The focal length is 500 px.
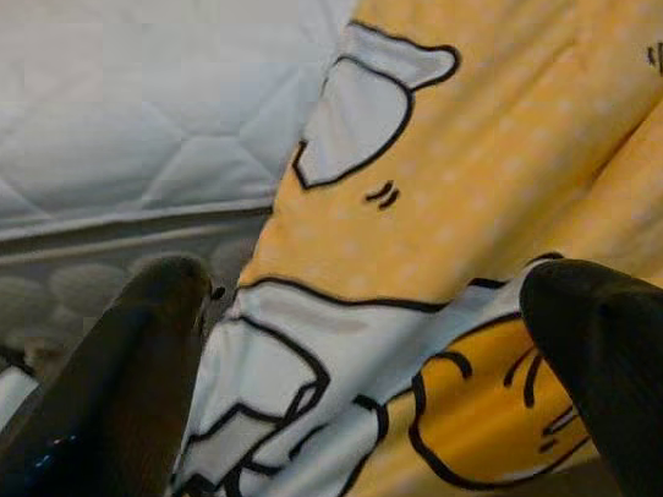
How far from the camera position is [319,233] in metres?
0.257

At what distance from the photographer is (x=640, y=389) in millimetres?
72

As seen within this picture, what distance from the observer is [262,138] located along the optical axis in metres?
0.322

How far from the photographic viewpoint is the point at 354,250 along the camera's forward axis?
0.241 metres

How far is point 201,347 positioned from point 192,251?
0.247m

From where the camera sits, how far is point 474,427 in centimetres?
20.0

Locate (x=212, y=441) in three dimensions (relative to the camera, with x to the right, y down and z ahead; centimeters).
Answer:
(-5.1, 8.3, 21.5)

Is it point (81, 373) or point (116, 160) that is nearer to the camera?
point (81, 373)

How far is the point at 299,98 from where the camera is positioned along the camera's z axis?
32.8cm

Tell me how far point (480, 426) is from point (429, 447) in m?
0.022

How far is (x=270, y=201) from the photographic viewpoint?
1.047ft

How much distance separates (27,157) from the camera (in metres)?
0.331

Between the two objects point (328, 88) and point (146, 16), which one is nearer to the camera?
point (328, 88)

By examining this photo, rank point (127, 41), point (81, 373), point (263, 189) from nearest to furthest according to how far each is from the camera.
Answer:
point (81, 373), point (263, 189), point (127, 41)

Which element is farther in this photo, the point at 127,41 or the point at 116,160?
the point at 127,41

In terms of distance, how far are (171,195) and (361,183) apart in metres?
0.135

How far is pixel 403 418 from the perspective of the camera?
203 mm

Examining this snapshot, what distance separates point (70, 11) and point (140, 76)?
5.64 inches

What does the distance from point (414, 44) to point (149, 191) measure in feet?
0.634

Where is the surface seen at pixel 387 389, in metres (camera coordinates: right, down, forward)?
(0.024, 0.060, 0.212)

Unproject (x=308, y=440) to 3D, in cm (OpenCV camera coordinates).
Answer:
(-0.9, 7.9, 20.8)

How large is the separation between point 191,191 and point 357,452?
0.198m

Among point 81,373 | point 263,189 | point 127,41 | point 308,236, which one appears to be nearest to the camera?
point 81,373
